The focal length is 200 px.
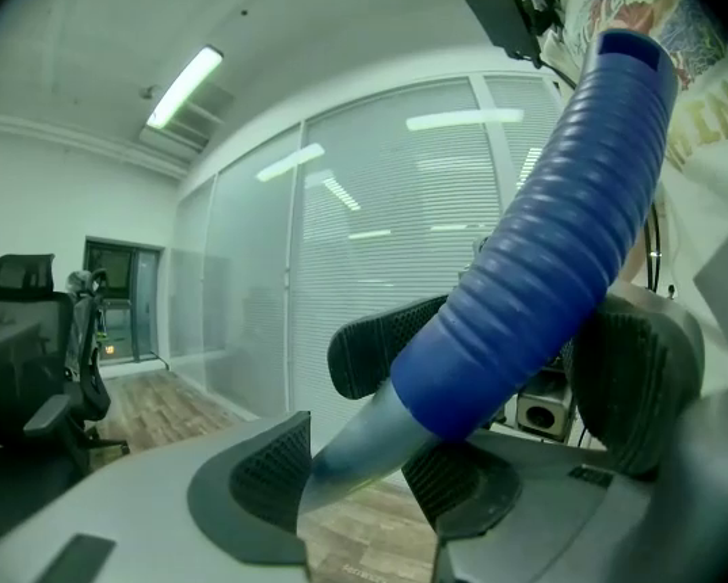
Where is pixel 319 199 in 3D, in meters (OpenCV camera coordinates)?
(-0.269, -0.567, 1.206)

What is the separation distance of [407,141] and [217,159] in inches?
86.63

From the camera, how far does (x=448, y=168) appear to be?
92.7 centimetres

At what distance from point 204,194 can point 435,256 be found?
255.5 cm

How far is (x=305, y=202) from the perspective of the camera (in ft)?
4.086

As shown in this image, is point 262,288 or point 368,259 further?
point 262,288

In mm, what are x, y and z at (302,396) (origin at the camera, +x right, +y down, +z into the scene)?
(-381, 655, 1147)

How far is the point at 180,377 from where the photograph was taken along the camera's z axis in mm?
1928

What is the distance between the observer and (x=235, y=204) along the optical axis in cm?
158.2

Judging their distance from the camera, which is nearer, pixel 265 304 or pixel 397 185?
pixel 397 185

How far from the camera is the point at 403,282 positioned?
3.179 feet

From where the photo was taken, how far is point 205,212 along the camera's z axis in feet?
6.002

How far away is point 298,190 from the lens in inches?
50.19

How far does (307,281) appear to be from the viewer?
1.189 metres

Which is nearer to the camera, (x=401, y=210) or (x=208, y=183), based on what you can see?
(x=401, y=210)

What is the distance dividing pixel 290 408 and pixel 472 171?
172.3 cm

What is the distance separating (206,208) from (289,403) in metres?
2.148

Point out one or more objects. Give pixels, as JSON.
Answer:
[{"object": "blue grip", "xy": [538, 266]}]
